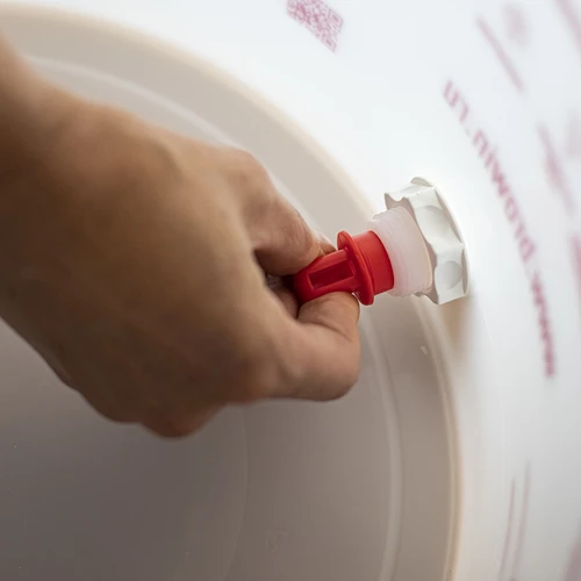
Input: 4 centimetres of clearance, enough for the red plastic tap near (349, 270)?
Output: yes
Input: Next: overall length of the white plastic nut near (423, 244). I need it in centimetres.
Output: 3.9 centimetres
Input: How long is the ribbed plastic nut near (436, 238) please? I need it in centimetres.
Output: 4.1 centimetres
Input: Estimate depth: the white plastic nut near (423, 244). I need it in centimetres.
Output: 36.3 centimetres
